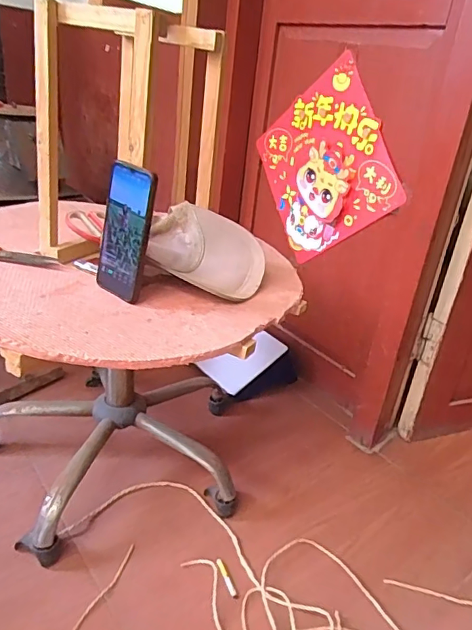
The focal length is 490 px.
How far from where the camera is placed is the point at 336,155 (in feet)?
3.29

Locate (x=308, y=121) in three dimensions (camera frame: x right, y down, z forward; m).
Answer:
(0.155, -0.415, 1.049)

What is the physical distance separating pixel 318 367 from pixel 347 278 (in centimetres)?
24.7

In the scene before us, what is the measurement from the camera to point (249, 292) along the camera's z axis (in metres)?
0.70

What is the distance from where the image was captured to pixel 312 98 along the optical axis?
102.8 cm

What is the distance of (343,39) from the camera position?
950 mm

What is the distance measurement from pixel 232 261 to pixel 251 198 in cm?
54.3

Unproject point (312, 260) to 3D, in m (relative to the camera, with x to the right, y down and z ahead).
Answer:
(0.176, -0.126, 1.129)

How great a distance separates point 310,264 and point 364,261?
158 mm

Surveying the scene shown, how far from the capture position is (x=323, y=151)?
3.366 feet

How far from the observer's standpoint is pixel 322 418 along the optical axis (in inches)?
43.69

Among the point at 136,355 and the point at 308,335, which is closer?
the point at 136,355

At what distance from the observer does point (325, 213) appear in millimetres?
1047

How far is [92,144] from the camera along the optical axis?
1.56 m

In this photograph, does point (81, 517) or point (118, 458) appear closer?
point (81, 517)

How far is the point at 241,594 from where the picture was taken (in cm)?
71.2

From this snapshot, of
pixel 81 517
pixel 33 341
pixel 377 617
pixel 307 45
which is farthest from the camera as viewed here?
pixel 307 45

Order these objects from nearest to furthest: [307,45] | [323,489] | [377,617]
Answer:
[377,617] < [323,489] < [307,45]

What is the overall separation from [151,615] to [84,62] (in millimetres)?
1288

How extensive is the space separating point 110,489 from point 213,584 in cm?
25.3

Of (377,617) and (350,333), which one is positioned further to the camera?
(350,333)

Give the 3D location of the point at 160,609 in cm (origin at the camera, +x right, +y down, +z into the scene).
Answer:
(-10.4, 40.9, 68.3)

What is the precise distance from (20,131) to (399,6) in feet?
2.79
